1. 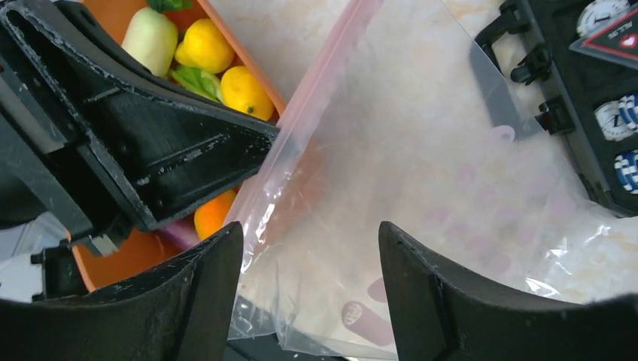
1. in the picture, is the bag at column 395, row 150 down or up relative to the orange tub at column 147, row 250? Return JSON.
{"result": "up"}
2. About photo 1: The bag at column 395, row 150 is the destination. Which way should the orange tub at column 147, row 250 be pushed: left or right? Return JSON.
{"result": "right"}
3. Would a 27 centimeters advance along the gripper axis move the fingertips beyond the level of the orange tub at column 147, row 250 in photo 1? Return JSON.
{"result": true}
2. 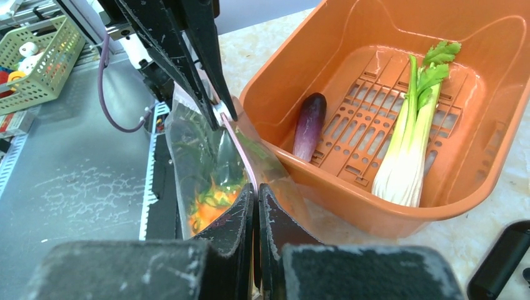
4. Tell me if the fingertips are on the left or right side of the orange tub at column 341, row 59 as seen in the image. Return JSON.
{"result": "left"}
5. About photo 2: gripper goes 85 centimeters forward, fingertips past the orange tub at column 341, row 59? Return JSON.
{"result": true}
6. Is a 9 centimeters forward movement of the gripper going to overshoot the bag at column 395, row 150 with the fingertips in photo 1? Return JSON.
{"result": false}
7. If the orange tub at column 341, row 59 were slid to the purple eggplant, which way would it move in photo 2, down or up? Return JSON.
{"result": "down"}
